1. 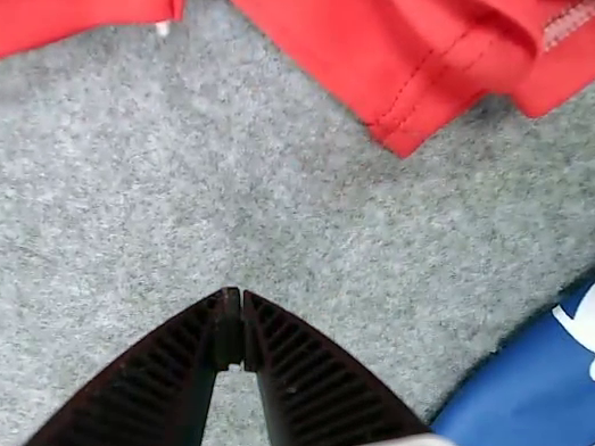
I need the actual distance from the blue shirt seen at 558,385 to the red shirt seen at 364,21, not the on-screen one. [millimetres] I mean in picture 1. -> 142
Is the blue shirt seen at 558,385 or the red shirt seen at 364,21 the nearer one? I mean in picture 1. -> red shirt
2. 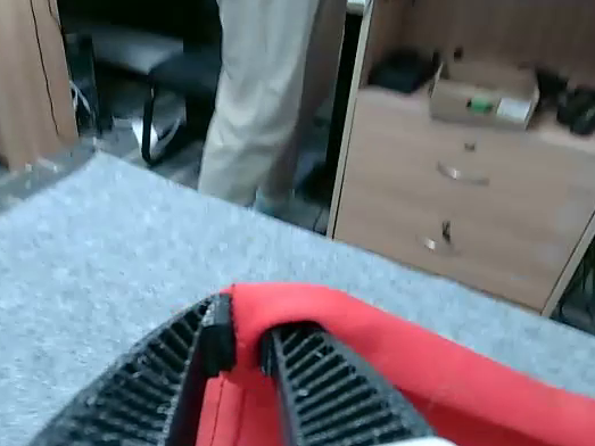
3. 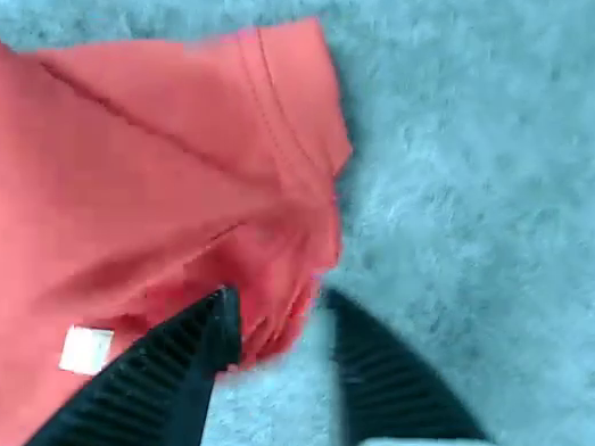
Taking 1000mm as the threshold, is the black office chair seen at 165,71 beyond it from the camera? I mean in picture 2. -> yes
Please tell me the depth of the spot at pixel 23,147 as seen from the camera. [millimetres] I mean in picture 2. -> 1763
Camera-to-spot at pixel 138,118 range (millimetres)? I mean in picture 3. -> 164
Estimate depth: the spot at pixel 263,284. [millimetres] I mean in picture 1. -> 187
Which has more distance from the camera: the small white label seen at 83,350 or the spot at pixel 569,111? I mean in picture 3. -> spot at pixel 569,111
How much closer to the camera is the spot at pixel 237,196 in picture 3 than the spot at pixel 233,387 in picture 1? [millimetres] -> 48
